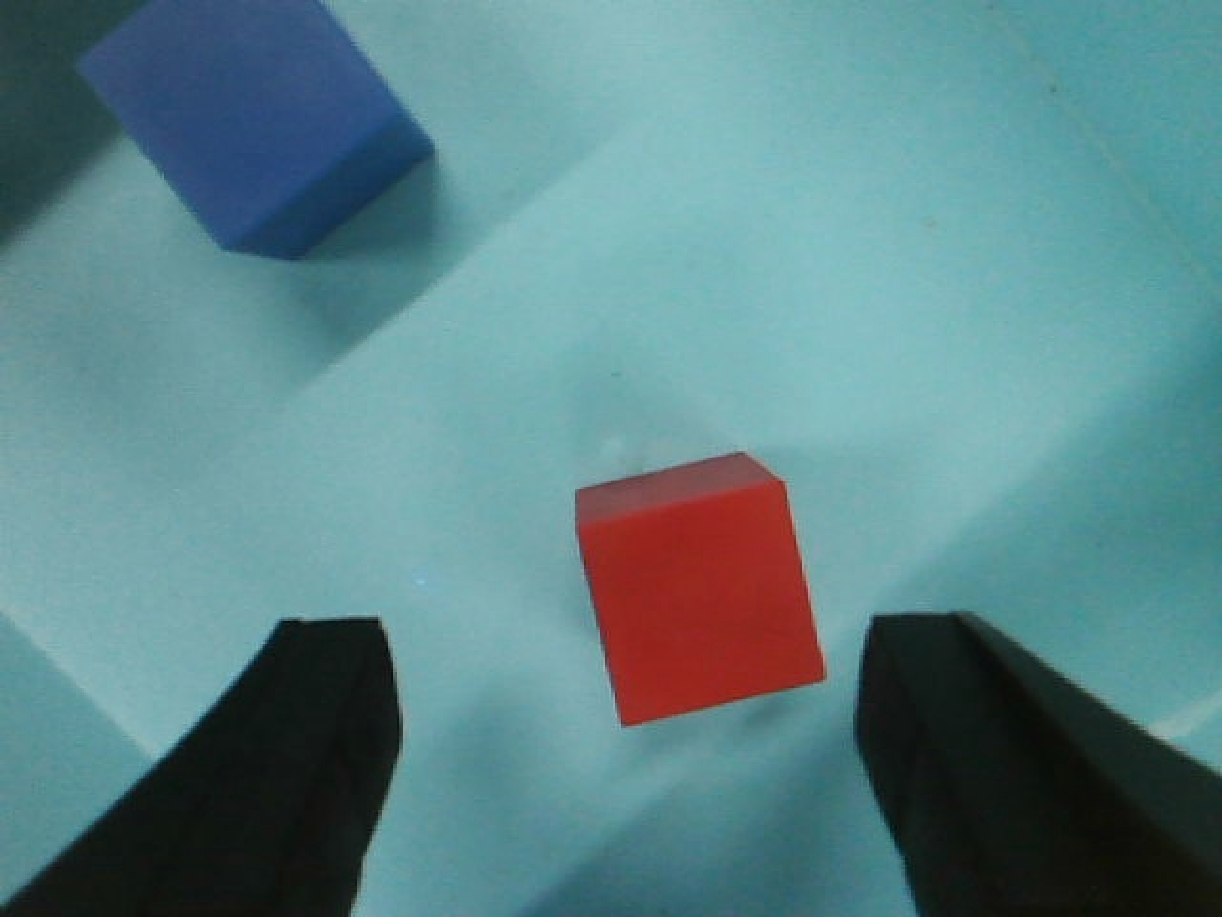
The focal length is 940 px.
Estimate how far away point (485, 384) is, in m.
0.19
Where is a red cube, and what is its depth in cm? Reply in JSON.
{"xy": [695, 581], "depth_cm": 15.9}
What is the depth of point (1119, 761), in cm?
8.1
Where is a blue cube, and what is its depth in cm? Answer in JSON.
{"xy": [258, 115], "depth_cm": 14.6}
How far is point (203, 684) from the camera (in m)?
0.19
